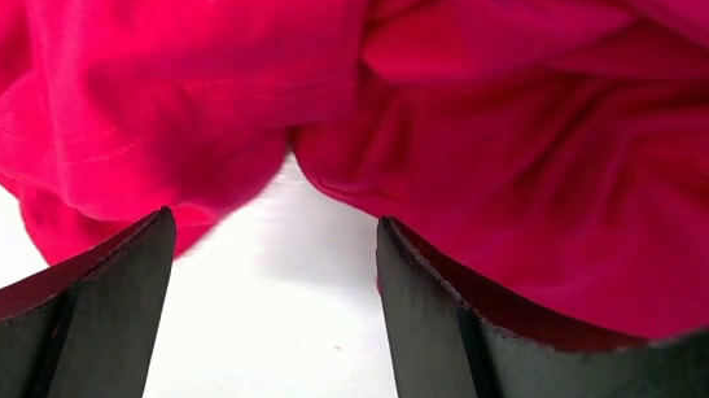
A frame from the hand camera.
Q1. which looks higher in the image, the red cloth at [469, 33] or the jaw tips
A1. the red cloth at [469, 33]

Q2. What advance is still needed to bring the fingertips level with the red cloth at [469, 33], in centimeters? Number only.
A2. 2.1

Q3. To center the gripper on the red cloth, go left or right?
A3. right

